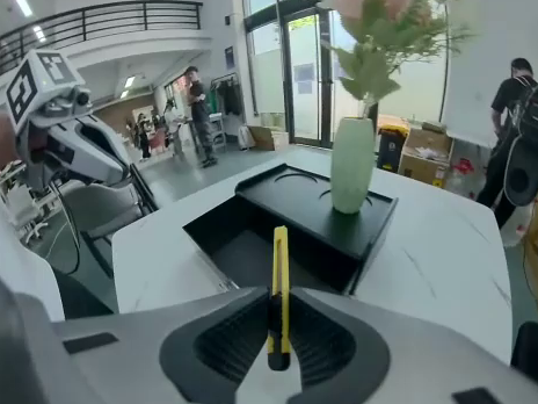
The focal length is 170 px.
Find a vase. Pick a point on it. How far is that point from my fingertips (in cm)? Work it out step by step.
Where the fingertips would meet: at (271, 285), depth ≈ 10.7 cm
Vase: at (351, 160), depth ≈ 20.1 cm
Ahead = object depth - fingertip depth = 20.1 - 10.7 = 9.4 cm
Right of the fingertips ≈ 9.1 cm
Down from the fingertips ≈ -10.4 cm
Straight-line distance = √(ahead² + right² + down²) = √(9.4² + 9.1² + (-10.4)²) = 16.7 cm
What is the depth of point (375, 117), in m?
2.315
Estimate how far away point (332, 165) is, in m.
0.229
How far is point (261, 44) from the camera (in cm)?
278.7
